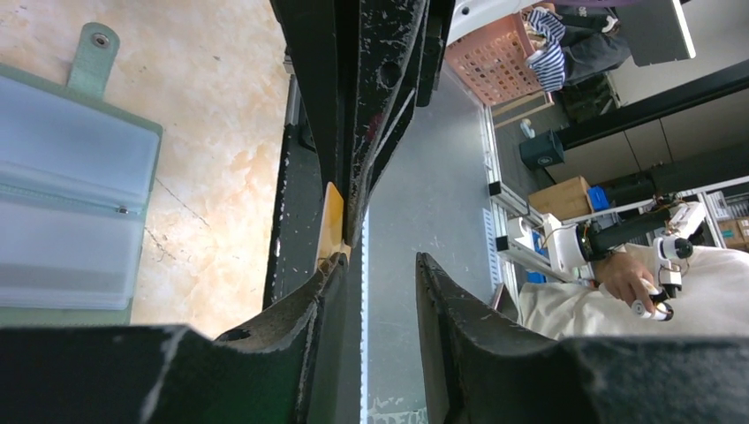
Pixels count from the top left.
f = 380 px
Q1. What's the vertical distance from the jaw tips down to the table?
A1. I'd estimate 212mm.

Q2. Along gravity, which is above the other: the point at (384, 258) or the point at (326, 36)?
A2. The point at (326, 36) is higher.

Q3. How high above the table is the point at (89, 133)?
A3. Its height is 0mm.

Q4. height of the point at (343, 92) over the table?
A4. Its height is 222mm.

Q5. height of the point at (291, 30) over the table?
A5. It's 222mm up.

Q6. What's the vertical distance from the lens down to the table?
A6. It's 308mm up.

